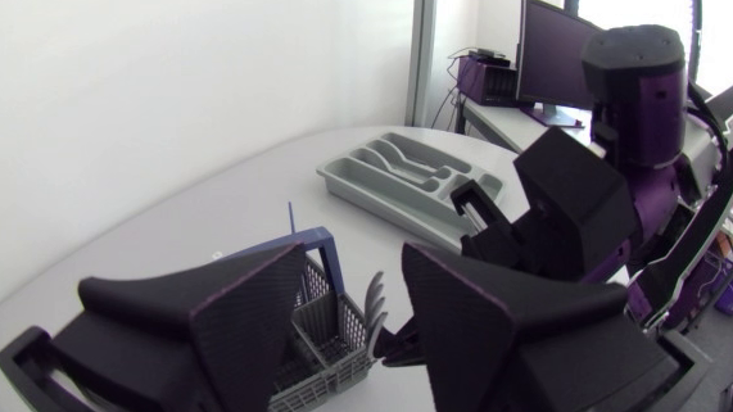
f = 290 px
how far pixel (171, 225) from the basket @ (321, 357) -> Around 18.6 inches.
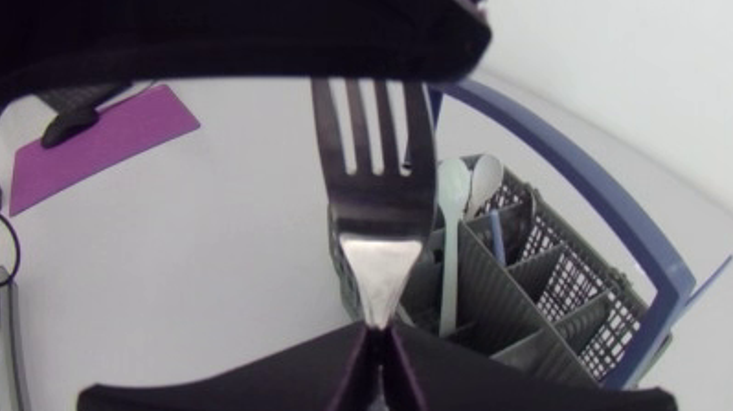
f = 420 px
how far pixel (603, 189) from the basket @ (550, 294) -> Around 6.7 inches.
